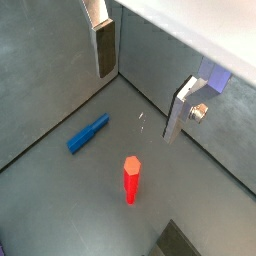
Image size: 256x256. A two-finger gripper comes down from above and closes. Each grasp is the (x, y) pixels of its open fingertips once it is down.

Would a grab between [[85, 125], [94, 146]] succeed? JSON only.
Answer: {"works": true}

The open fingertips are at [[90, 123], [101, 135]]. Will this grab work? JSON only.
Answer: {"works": true}

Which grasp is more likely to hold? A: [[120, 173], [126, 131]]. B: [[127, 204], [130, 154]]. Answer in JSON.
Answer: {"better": "B", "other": "finger_hits_object"}

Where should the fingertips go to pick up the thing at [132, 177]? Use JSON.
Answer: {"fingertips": [[117, 176], [145, 180]]}

